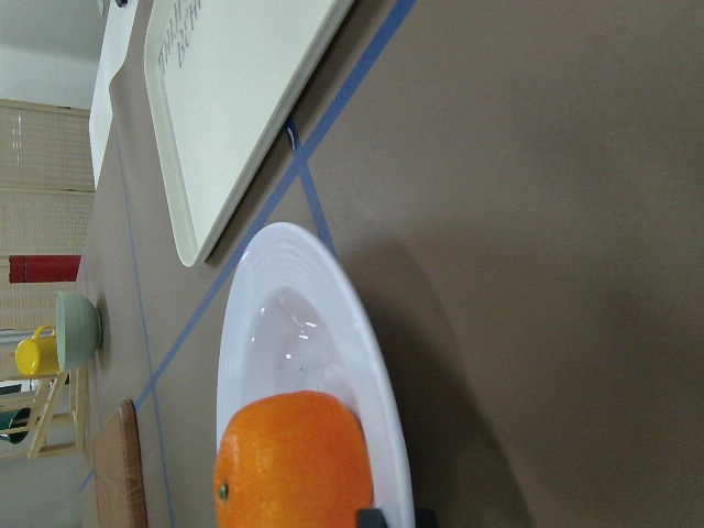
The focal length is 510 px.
Camera distance of the surface at column 386, row 226, in centimeters? Number only.
22.2
What's the distance from my viewpoint to the surface at column 117, row 92, in centimeters? Number only.
67.8
Depth to the surface at column 513, row 387, please. Answer in centimeters. Number only.
16.9
camera to the surface at column 628, row 446 distance pls
Answer in centimeters. Number only.
13.8
what depth is the surface at column 195, row 231 at
Answer in centimeters. Number only.
43.2
Please tell me the depth of the surface at column 507, row 96 as seen from the camera. Answer in centimeters. Number only.
16.9
Camera distance of the surface at column 521, row 317, in centimeters? Number only.
16.6
